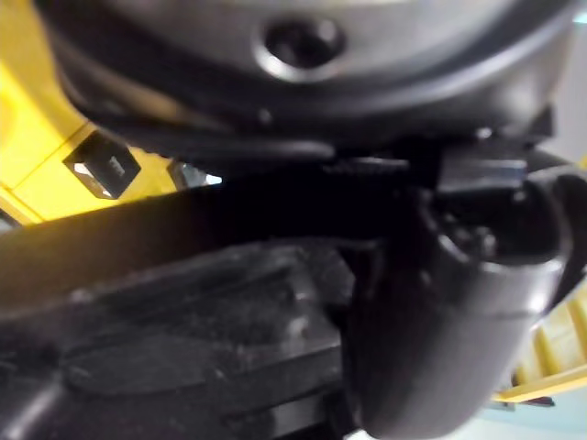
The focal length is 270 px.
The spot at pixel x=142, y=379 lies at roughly 10 centimeters from the camera.
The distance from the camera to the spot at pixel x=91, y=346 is 8 centimeters.
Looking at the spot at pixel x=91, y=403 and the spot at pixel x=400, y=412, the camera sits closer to the spot at pixel x=400, y=412.
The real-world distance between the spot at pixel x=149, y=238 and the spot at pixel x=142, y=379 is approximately 7 centimeters.
